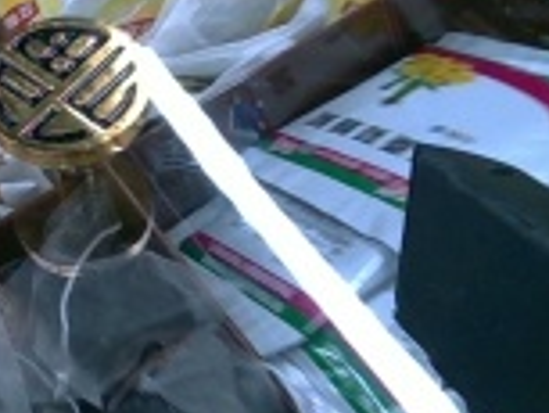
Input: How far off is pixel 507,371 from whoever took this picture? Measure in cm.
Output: 8.9 centimetres
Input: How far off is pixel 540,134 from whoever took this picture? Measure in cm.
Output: 18.4 centimetres
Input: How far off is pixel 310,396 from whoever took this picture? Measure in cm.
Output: 15.8 centimetres
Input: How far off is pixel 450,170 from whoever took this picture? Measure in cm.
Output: 9.7 centimetres
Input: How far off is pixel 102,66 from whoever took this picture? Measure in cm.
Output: 14.7 centimetres
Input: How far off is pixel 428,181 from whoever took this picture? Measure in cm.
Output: 9.9 centimetres
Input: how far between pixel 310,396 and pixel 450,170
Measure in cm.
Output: 7.4 centimetres
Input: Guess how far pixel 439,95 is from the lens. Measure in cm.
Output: 20.3 centimetres
